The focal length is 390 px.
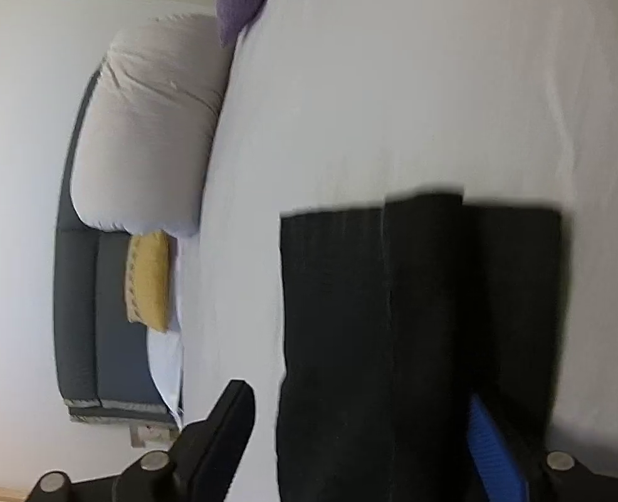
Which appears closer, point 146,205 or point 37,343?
point 146,205

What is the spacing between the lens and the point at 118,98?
2.381 ft

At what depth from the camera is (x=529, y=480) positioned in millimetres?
69

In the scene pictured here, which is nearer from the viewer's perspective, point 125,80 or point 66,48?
point 125,80

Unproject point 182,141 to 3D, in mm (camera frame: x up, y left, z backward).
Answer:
(234, 275, -786)

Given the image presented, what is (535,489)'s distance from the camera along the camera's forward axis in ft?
0.22

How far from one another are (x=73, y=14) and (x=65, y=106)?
560 mm

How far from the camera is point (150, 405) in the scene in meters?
1.92

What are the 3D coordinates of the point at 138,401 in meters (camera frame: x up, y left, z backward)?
(-0.804, 0.961, -1.898)

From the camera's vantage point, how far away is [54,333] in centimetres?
166.2

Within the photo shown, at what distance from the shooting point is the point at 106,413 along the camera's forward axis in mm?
1824

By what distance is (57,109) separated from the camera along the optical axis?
1635 millimetres

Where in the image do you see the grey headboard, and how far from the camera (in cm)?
(95, 319), 177.8 cm

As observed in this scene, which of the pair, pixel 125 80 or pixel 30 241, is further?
pixel 30 241

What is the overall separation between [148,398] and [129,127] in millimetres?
1664

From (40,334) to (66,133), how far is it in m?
1.04

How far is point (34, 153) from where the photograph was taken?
1.61 metres

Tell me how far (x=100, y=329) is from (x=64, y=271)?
0.36 meters
